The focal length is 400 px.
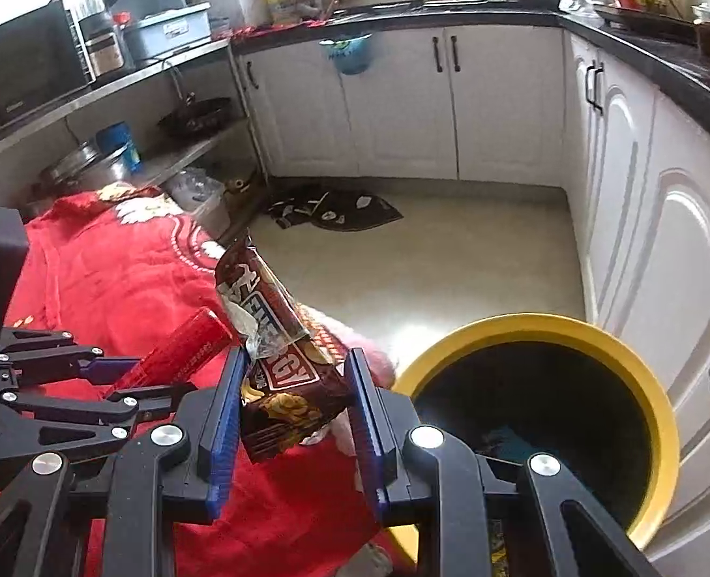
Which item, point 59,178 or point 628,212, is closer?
point 628,212

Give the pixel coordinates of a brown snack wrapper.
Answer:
[280,355]

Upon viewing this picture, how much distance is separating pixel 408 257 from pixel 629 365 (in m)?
1.04

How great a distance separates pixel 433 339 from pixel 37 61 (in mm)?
1255

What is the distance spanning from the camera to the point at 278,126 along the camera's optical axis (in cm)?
157.2

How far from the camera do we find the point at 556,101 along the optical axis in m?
1.13

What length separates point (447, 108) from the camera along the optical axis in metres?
1.30

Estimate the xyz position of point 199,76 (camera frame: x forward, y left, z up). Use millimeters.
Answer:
(1488, 665, 936)

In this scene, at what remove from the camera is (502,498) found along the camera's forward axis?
69 millimetres

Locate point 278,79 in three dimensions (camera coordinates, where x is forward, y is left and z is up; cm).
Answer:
(141.8, 28.7, 83.0)

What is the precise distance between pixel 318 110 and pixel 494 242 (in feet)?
2.75

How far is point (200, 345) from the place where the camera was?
8.26 inches

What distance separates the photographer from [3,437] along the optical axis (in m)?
0.10

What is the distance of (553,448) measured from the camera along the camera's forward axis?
406 mm

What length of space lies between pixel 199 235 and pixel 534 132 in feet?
4.01

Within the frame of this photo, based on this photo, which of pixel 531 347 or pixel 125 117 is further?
pixel 125 117

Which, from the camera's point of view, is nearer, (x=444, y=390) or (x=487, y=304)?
(x=444, y=390)

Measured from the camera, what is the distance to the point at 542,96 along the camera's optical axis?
3.727 ft
